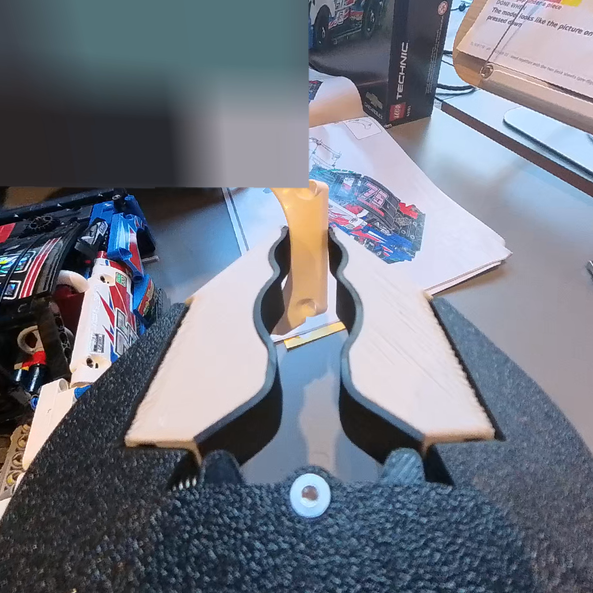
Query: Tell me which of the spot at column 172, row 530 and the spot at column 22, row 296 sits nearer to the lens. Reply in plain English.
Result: Between the spot at column 172, row 530 and the spot at column 22, row 296, the one that comes first in depth is the spot at column 172, row 530.
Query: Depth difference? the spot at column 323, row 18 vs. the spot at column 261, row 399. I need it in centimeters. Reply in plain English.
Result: The additional distance from the camera to the spot at column 323, row 18, beyond the spot at column 261, row 399, is 39.5 centimeters.
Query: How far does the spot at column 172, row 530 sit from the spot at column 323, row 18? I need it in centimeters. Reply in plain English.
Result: The distance of the spot at column 323, row 18 from the spot at column 172, row 530 is about 59.6 centimeters.
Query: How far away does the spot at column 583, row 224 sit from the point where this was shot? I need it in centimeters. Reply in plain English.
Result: The z-distance from the camera to the spot at column 583, row 224 is 28.4 centimeters.
